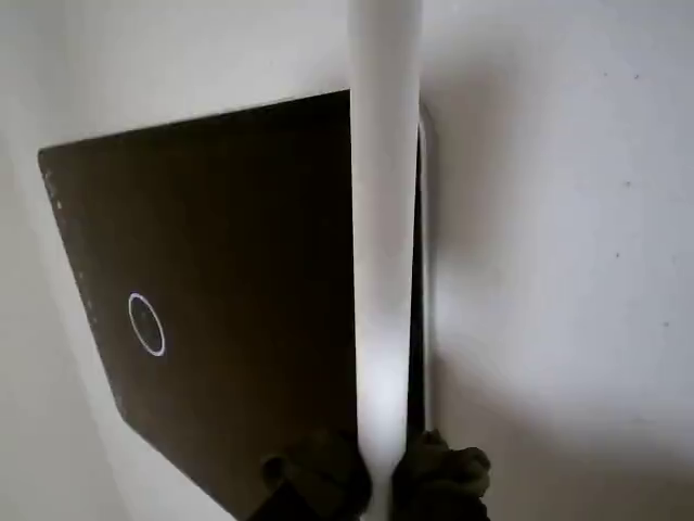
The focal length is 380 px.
In camera coordinates, the surface at <52, 428> has a depth of 14.9 in.
